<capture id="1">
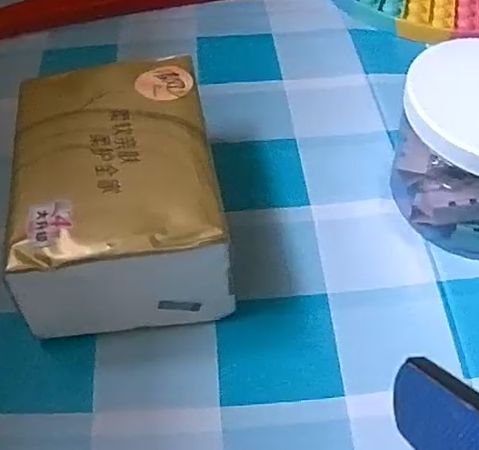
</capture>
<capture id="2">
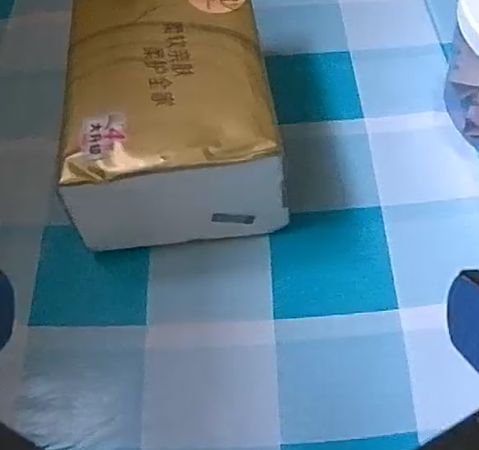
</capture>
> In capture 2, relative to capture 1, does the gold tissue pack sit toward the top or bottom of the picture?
top
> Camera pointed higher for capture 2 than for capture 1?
no
